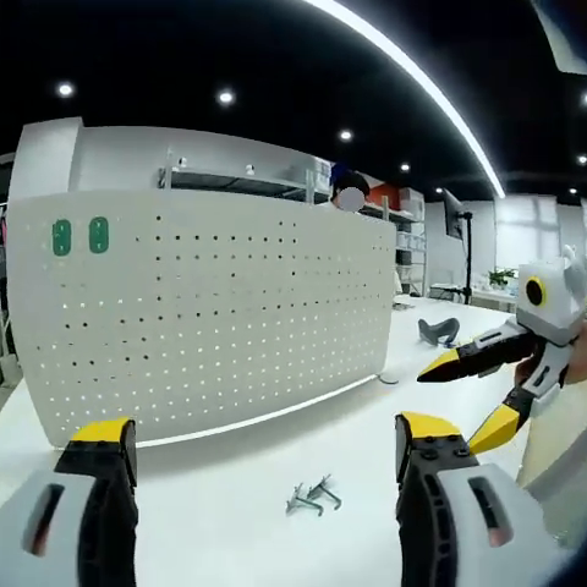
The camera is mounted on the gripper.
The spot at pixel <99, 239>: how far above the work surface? 30.9 cm
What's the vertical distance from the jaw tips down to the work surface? 21.2 cm
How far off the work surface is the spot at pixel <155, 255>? 28.6 cm
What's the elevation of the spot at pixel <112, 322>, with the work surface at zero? 20.5 cm
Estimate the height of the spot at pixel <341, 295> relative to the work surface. 21.3 cm
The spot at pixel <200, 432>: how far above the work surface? 0.0 cm
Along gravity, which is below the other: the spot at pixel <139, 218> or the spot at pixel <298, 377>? the spot at pixel <298, 377>
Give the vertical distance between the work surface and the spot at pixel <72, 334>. 19.4 cm
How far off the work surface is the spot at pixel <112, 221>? 33.1 cm
